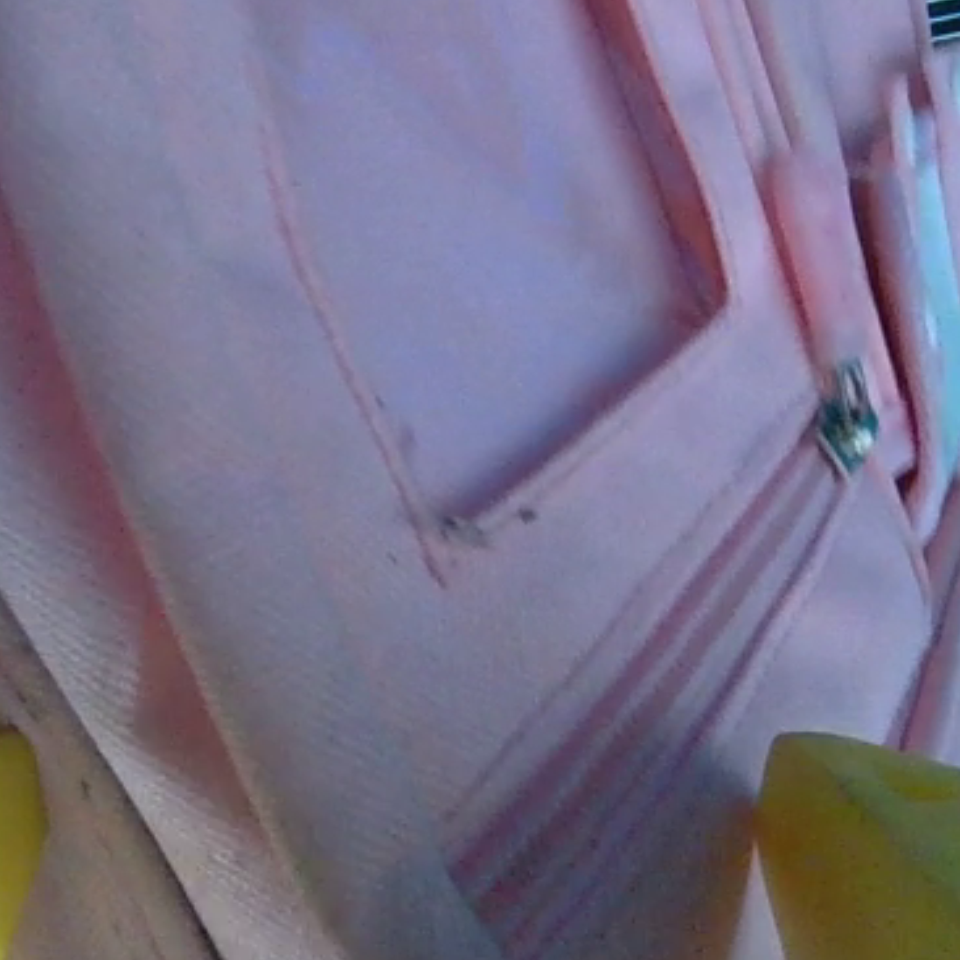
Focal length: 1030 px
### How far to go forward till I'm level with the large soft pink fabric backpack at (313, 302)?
0.7 centimeters

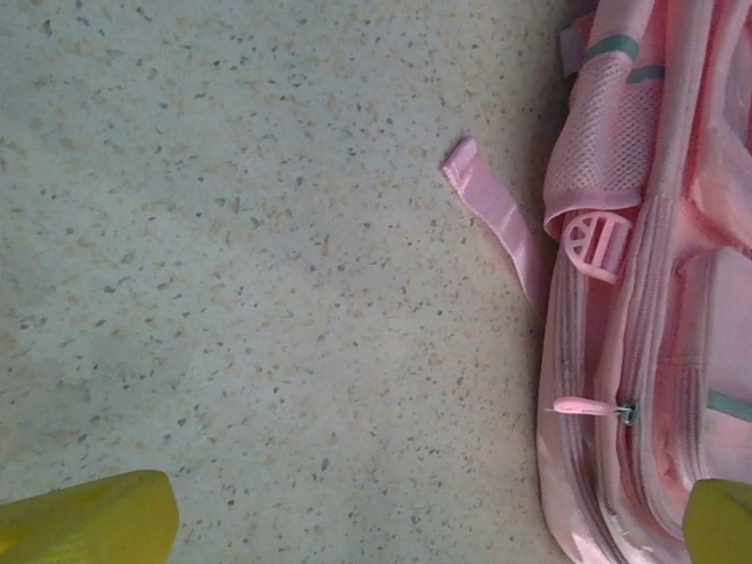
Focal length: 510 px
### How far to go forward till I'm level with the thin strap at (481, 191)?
20.7 centimeters

